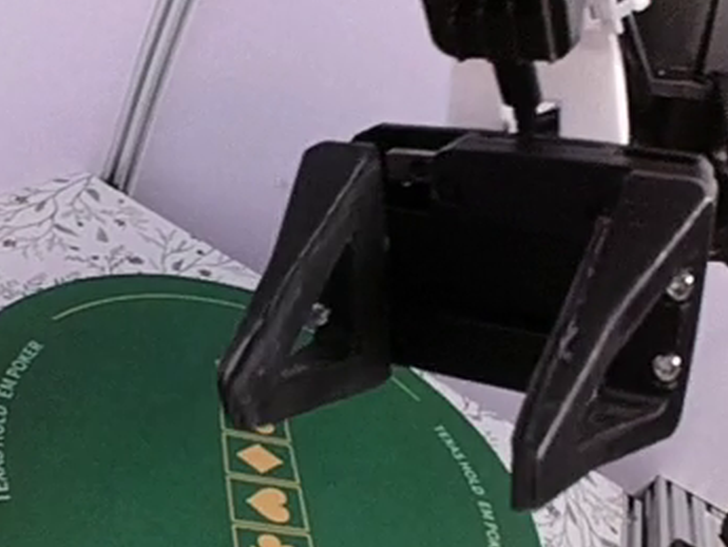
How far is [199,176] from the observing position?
0.831 meters

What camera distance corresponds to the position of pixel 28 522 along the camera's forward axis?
376mm

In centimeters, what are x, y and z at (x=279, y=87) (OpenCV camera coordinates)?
(-9.2, -20.2, 76.5)

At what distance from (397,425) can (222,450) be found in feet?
0.587

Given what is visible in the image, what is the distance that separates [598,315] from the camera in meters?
0.129

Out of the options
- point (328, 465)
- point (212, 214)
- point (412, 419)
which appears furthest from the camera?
point (212, 214)

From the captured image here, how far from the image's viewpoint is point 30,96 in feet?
2.135

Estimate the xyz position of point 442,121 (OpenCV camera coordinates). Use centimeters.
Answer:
(7.8, -15.3, 71.1)

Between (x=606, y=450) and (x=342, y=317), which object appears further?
(x=342, y=317)

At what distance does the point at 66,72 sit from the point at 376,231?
619 millimetres

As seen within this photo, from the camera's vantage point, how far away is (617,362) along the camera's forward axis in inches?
6.35

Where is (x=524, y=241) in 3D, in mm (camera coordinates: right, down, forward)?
(41, -8, 181)

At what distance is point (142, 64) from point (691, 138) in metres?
0.692

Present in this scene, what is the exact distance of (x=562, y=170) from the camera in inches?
6.53

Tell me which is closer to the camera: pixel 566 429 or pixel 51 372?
pixel 566 429

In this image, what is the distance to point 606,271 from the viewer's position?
13.5 centimetres

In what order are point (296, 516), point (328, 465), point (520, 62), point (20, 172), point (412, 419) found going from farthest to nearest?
point (20, 172) → point (412, 419) → point (328, 465) → point (296, 516) → point (520, 62)

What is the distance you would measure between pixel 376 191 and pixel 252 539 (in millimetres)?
336

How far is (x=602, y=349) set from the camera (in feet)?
0.417

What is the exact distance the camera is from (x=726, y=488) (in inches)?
28.42

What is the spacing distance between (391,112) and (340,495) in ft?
1.294

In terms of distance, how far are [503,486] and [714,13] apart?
48.0 cm

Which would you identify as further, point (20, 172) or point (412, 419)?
point (20, 172)
